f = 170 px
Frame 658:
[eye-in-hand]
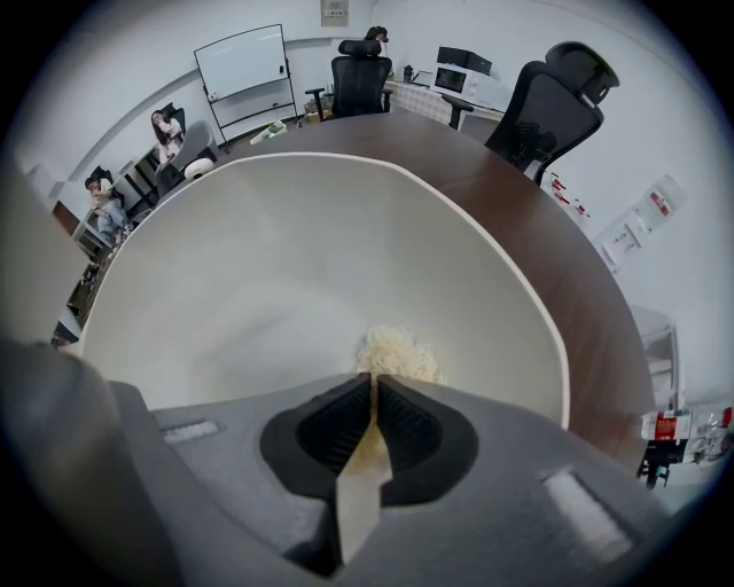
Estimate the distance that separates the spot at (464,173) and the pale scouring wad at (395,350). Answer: The pale scouring wad at (395,350) lies at a distance from the spot at (464,173) of about 0.315 meters.
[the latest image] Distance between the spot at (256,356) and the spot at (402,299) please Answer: Between the spot at (256,356) and the spot at (402,299), the distance is 0.126 meters.
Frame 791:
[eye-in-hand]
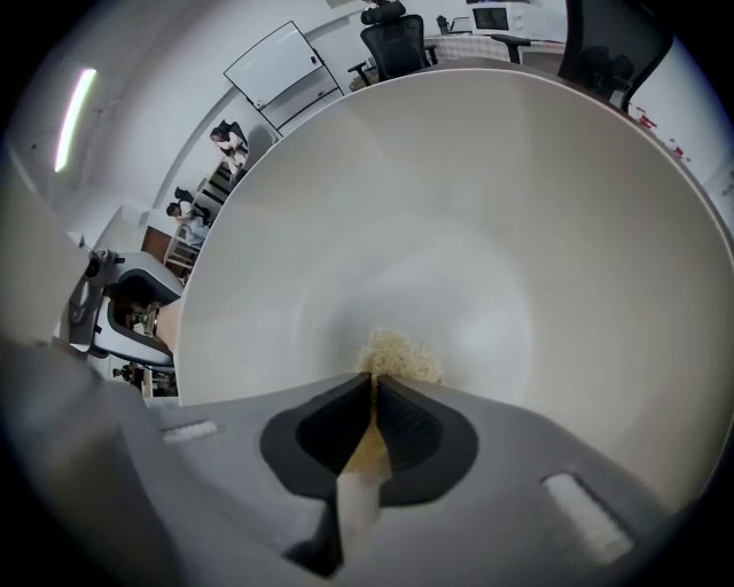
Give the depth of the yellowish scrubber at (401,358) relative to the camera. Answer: The yellowish scrubber at (401,358) has a depth from the camera of 0.120 meters.
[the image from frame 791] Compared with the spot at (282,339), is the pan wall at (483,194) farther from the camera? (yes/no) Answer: No
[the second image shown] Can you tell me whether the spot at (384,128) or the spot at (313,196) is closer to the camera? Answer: Looking at the spot at (384,128) and the spot at (313,196), what sits nearer the lens is the spot at (384,128).
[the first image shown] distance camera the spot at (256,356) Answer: Relative to the camera, the spot at (256,356) sits at a depth of 0.124 meters.
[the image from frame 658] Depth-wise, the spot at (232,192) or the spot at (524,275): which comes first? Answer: Between the spot at (232,192) and the spot at (524,275), the lens is nearest to the spot at (232,192).
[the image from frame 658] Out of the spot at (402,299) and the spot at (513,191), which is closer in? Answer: Looking at the spot at (402,299) and the spot at (513,191), what sits nearer the lens is the spot at (402,299).
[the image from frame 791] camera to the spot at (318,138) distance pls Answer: The spot at (318,138) sits 0.115 meters from the camera.
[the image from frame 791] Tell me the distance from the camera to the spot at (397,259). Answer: The range from the camera to the spot at (397,259) is 0.136 meters.
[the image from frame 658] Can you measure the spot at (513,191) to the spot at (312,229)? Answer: From the spot at (513,191) to the spot at (312,229) it is 0.362 meters.
